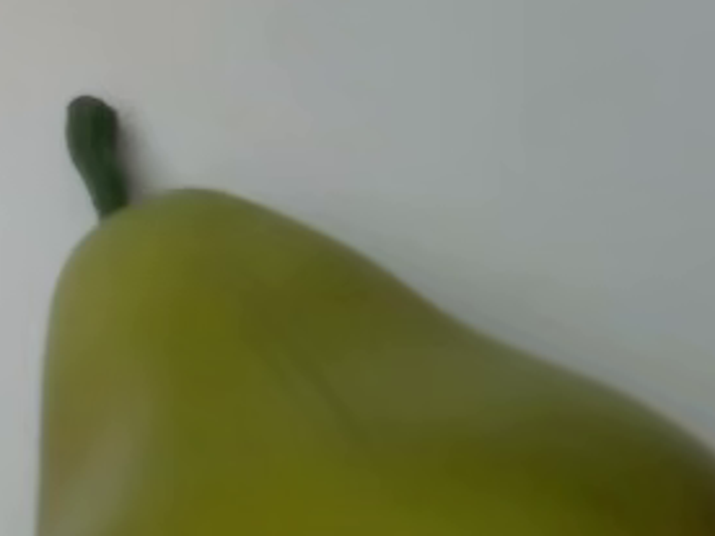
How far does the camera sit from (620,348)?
6.71 inches

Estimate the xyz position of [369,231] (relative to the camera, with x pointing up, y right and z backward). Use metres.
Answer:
(0.004, 0.001, -0.174)

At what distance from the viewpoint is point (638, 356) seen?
170mm

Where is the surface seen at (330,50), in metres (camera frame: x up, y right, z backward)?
(0.025, -0.003, -0.181)

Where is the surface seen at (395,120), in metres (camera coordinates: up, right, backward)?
(0.017, 0.004, -0.178)

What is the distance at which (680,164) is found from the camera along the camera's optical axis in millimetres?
177

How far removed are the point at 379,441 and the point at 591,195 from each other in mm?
82

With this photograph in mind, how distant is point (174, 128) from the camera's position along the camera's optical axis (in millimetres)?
178

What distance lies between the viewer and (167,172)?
177 mm

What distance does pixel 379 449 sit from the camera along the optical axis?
0.324 feet

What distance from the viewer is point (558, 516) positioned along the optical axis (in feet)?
0.31

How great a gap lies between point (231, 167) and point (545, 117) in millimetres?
36

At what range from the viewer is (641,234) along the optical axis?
0.571ft

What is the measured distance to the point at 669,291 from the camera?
0.17 meters
